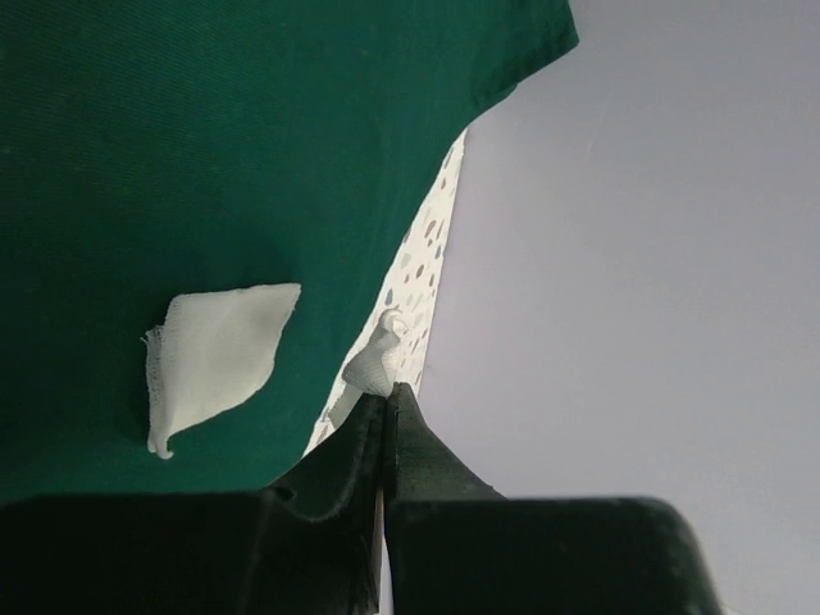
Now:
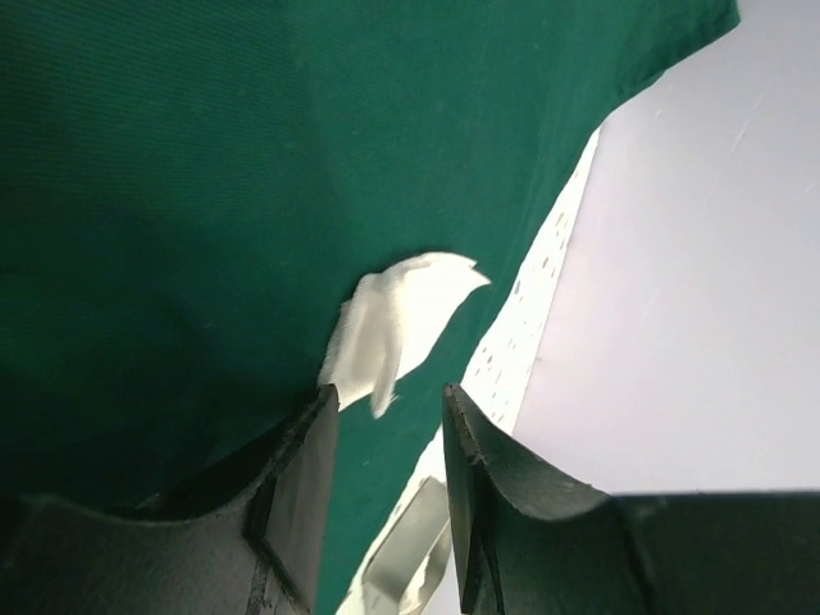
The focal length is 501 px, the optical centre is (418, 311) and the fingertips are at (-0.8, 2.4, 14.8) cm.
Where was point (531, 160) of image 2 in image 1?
[376, 171]
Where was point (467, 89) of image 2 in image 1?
[275, 93]
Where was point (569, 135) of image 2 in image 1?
[425, 145]
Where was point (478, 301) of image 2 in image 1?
[335, 316]
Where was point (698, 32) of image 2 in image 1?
[543, 49]
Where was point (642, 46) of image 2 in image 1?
[494, 60]
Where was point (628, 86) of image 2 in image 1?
[483, 98]
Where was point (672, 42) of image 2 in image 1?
[520, 58]
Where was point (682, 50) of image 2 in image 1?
[530, 66]
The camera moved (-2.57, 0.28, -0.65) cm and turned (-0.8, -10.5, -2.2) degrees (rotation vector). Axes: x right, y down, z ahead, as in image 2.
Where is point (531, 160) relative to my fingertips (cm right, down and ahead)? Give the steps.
In image 1: (376, 171)
Lens distortion: small
With the camera's turn undone = (376, 171) rotated by (0.8, 10.5, 2.2) degrees = (474, 163)
Disparity in x = 474 - 531 = -57 px
Pixels from centre = 474 - 418 = 56 px
Depth = (focal length * move right - pixels from centre * move ahead) / disparity = (501 * (-2.57) - 56 * (-0.65)) / (-57) = (-1287.57 - (-36.4)) / (-57) = -1251.17 / (-57) = 22.0 cm
Right of the camera = (x - centre x) * depth / focal length = (531 - 418) * 22.0 / 501 = 5.0 cm
Down from the camera = (y - centre y) * depth / focal length = (160 - 311) * 22.0 / 501 = -6.6 cm
Offset = (right, down, depth) - fingertips = (5.0, -6.6, 22.0) - (-0.8, 2.4, 14.8) = (5.8, -9.0, 7.2) cm
Would closing now pinch that exact spot? no
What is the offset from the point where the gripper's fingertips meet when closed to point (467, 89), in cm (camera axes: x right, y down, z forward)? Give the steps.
In image 1: (275, 93)
Lens distortion: small
With the camera's turn undone = (275, 93) rotated by (0.8, 10.5, 2.2) degrees = (378, 88)
Disparity in x = 378 - 467 = -89 px
Pixels from centre = 378 - 418 = -40 px
Depth = (focal length * move right - pixels from centre * move ahead) / disparity = (501 * (-2.57) - (-40) * (-0.65)) / (-89) = (-1287.57 - 26) / (-89) = -1313.57 / (-89) = 14.8 cm
Right of the camera = (x - centre x) * depth / focal length = (467 - 418) * 14.8 / 501 = 1.4 cm
Down from the camera = (y - centre y) * depth / focal length = (89 - 311) * 14.8 / 501 = -6.6 cm
Offset = (right, down, depth) - fingertips = (1.4, -6.6, 14.8) - (-0.8, 2.4, 14.8) = (2.2, -9.0, 0.0) cm
Would closing now pinch that exact spot? no
